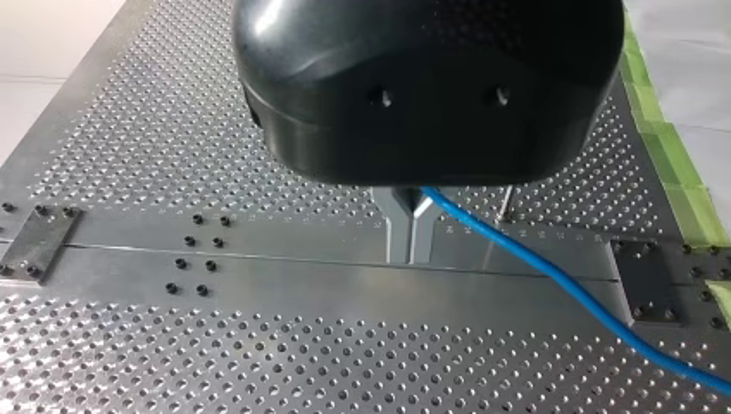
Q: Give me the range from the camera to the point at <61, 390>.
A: Around 44.9 centimeters.
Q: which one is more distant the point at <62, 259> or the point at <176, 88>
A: The point at <176, 88>, I'd say.
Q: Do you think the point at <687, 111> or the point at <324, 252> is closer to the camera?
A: That would be the point at <324, 252>.
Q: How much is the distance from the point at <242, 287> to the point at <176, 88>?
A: Just about 35.8 centimeters.
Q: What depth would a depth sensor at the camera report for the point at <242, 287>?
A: 52.1 centimeters from the camera.
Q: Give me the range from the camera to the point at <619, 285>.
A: 53.0 centimeters from the camera.
